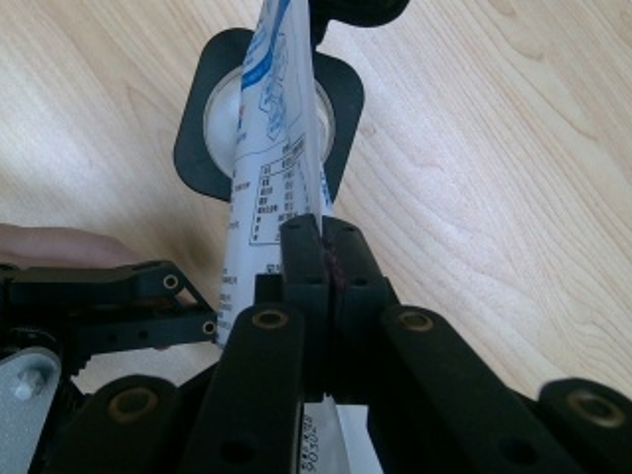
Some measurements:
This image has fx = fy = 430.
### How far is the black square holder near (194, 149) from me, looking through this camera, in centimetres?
The black square holder near (194, 149) appears at a camera distance of 17.9cm.

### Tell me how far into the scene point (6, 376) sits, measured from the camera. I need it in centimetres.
Point (6, 376) sits 8.0cm from the camera.

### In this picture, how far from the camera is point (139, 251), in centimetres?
In this image, the depth of point (139, 251) is roughly 25.7cm.

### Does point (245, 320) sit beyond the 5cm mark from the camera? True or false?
True

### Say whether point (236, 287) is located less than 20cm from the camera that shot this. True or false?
True

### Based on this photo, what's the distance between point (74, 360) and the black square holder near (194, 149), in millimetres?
The Euclidean distance from point (74, 360) to the black square holder near (194, 149) measures 94mm.

